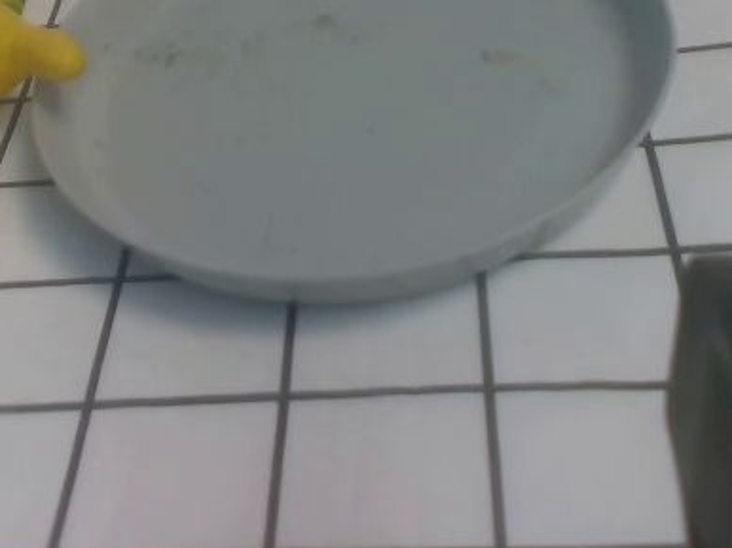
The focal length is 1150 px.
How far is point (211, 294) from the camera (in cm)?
30.5
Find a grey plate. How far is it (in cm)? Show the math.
Pixel: (349, 80)
Endpoints: (36, 143), (673, 37)
Apparent size = √((673 − 36)² + (143 − 37)²) = 646 px
Physical size ≈ 18.6 cm
Depth = focal length × physical size ÷ apparent size = 1150 × 18.6 ÷ 646 = 33.1 cm
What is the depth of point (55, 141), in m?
0.342
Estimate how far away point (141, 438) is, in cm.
27.6
